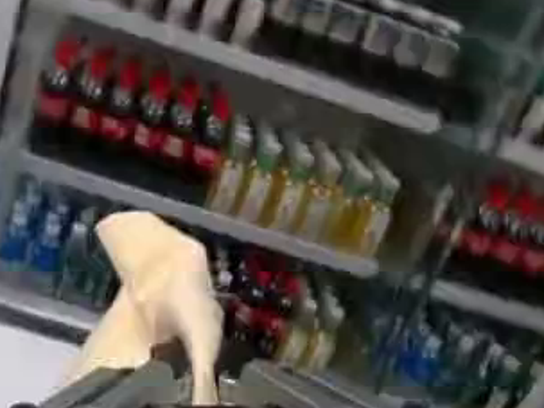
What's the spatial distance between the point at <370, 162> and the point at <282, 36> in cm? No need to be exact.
~40 centimeters.
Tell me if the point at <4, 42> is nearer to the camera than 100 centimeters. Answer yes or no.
No.
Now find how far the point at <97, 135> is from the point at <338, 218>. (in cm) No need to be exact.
~59 centimeters.
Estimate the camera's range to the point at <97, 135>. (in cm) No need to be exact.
~128 centimeters.
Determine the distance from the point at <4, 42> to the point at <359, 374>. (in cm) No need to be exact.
~139 centimeters.
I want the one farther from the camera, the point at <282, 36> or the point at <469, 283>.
The point at <469, 283>.
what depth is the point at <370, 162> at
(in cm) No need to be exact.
~153 centimeters.
